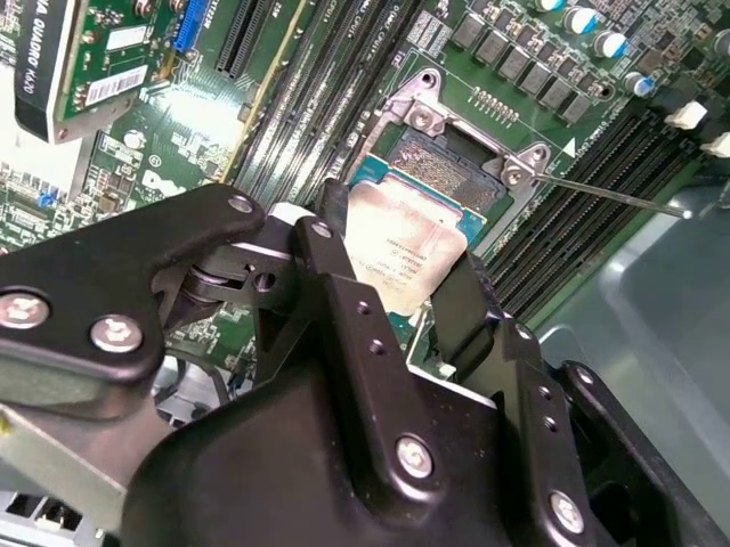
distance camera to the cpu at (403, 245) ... 15.3 cm
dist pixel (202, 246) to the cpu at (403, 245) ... 7.7 cm
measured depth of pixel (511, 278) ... 22.1 cm
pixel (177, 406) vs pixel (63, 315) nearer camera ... Pixel (63, 315)
